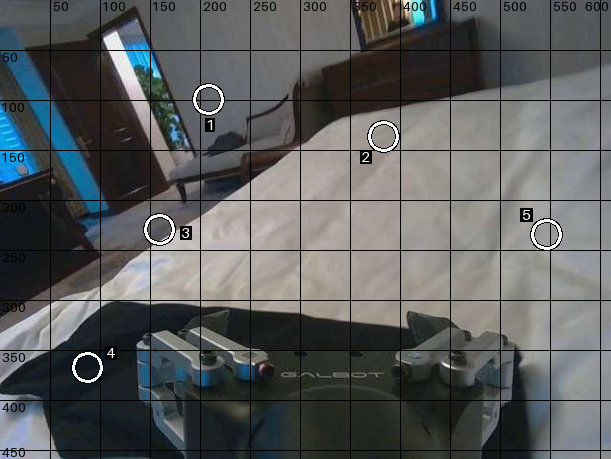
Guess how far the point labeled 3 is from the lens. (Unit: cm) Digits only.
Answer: 344.2
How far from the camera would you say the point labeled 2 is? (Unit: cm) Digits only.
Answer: 108.6
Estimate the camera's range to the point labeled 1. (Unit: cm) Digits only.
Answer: 420.4
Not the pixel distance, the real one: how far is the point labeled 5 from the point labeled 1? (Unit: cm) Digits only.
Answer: 427.3
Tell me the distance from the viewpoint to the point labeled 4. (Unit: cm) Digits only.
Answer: 42.7
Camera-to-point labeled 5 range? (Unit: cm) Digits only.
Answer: 43.0
